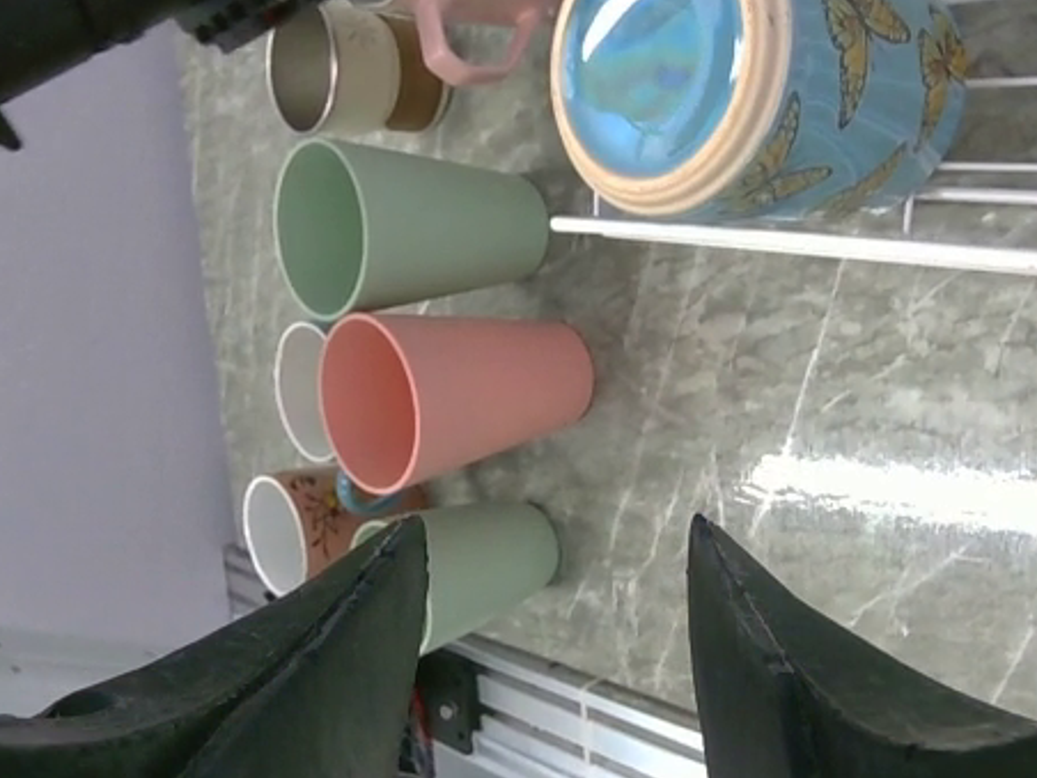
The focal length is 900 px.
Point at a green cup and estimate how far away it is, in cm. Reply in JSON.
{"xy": [407, 228], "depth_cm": 42.3}
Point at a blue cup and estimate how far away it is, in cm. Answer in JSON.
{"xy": [751, 44], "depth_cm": 22.4}
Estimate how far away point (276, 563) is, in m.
0.600
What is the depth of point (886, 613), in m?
0.397
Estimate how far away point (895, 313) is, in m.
0.372
